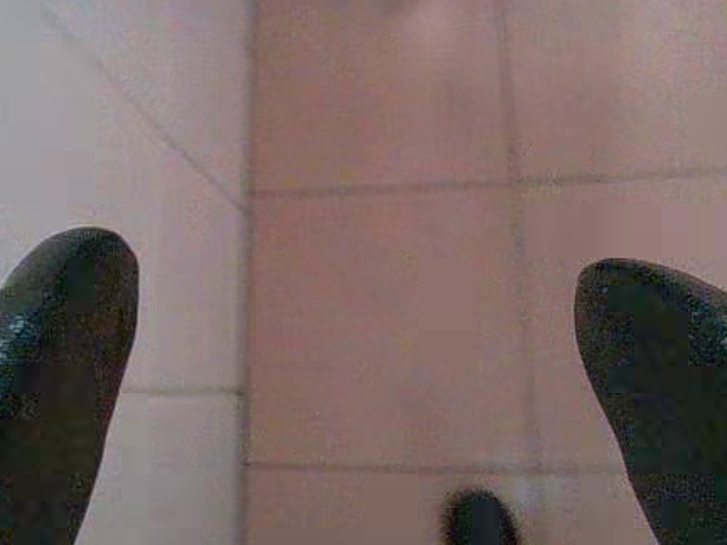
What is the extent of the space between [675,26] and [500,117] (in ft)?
0.705

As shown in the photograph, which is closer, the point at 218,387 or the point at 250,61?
the point at 218,387

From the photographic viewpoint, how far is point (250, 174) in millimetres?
771

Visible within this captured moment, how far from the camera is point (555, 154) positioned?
74.1cm

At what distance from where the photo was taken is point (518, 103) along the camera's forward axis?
75.7 centimetres

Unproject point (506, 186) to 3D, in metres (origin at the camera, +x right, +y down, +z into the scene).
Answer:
(0.152, -0.092, 0.739)

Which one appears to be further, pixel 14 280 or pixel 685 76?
pixel 685 76

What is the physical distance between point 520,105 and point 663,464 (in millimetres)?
715

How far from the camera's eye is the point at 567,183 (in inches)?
28.88

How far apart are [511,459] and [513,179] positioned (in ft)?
0.935

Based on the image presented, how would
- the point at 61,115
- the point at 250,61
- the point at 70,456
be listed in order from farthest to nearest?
the point at 250,61, the point at 61,115, the point at 70,456

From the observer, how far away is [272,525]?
705mm

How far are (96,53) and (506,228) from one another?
46.4 centimetres

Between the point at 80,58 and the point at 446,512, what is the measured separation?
1.745 feet

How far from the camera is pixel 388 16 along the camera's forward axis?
0.802m

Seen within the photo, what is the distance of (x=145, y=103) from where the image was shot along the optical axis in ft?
1.536

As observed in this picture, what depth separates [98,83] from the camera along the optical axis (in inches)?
15.59

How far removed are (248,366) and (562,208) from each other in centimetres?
36.9

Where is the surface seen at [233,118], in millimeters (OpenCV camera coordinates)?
(-138, -163, 716)

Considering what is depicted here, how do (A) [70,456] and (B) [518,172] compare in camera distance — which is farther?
(B) [518,172]

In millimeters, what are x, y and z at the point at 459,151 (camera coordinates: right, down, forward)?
(105, -133, 753)

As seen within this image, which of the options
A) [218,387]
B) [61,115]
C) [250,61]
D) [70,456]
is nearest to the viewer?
[70,456]

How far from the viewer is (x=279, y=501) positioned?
0.707m
